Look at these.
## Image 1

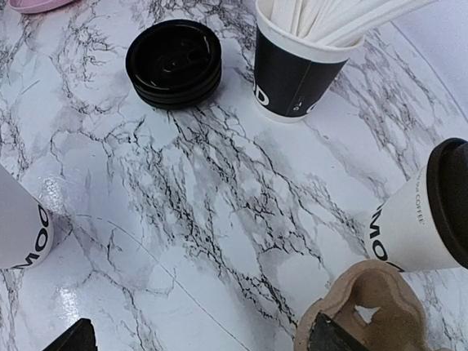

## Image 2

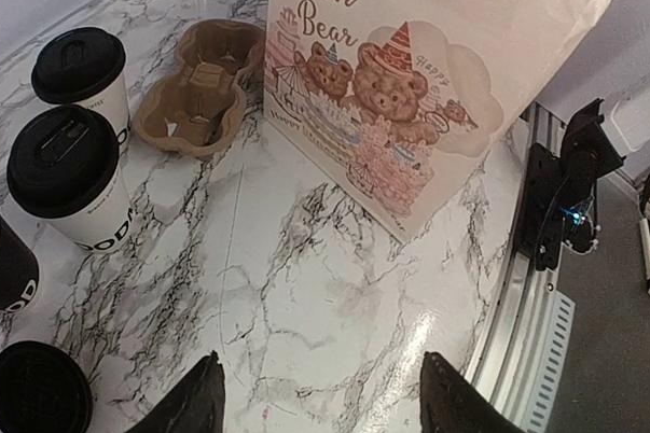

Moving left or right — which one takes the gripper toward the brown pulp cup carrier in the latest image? Left
